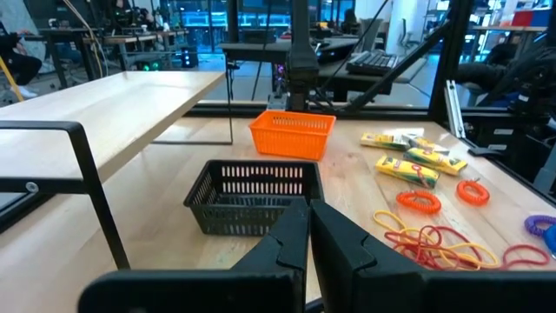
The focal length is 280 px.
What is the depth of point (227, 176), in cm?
41.1
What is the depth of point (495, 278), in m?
0.035
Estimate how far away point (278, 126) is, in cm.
61.7
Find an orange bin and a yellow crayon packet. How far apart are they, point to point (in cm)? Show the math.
Orange bin: at (290, 134), depth ≈ 52.2 cm
Yellow crayon packet: at (388, 142), depth ≈ 57.8 cm
Gap in the image plane ≈ 20.5 cm
Depth gap = 57.8 − 52.2 = 5.6 cm
Total distance = √(gap in the image plane² + depth gap²) = √(20.5² + 5.6²) = 21.3 cm
